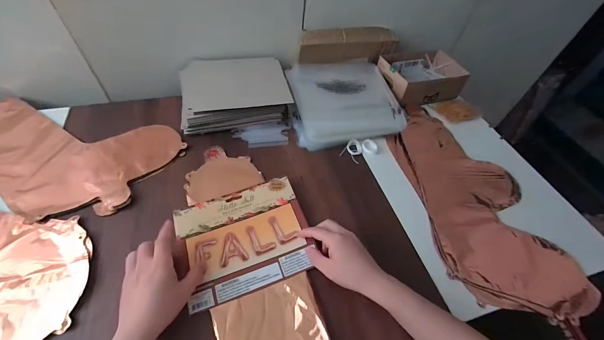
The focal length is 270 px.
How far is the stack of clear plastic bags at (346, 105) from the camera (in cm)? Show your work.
Endpoints: (293, 123), (406, 123)
Actual size ≈ 25.8 cm
Size in the image = 406 - 293 = 113 px
Distance = focal length × actual size / size in the image = 270 × 25.8 / 113 = 61.6 cm
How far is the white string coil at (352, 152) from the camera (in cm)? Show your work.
Endpoints: (352, 139), (358, 164)
Actual size ≈ 5.1 cm
Size in the image = √((358 - 352)² + (164 - 139)²) = 26 px
Distance = focal length × actual size / size in the image = 270 × 5.1 / 26 = 53.0 cm
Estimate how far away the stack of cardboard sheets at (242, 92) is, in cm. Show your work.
Endpoints: (182, 99), (292, 94)
Actual size ≈ 24.0 cm
Size in the image = √((292 - 182)² + (99 - 94)²) = 110 px
Distance = focal length × actual size / size in the image = 270 × 24.0 / 110 = 58.9 cm
